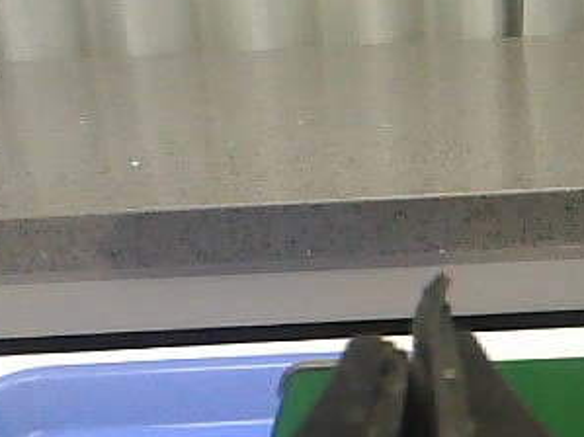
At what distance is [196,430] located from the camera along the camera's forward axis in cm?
53.1

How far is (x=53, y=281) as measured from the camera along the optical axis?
63.5 cm

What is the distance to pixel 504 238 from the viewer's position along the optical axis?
0.591 m

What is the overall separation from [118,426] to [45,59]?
75.5 cm

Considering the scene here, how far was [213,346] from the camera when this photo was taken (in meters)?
0.632

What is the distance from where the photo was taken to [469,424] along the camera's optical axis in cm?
8.7

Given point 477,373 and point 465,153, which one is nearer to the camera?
point 477,373

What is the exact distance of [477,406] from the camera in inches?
3.56

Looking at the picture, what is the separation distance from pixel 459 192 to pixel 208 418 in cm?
20.0

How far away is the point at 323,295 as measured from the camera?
0.621m

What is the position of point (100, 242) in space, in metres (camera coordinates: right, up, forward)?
(-0.117, -0.015, 0.619)

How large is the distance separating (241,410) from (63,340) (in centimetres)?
17.2

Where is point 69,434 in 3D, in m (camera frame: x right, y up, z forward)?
(-0.117, -0.115, 0.541)

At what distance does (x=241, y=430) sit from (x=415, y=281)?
6.03 inches

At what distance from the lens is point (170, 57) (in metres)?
1.167

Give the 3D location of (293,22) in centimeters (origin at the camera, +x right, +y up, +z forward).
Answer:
(0.2, 23.7, 116.2)

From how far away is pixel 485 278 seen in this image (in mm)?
604

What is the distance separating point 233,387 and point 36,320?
0.583 feet

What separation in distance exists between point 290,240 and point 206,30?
66.6cm
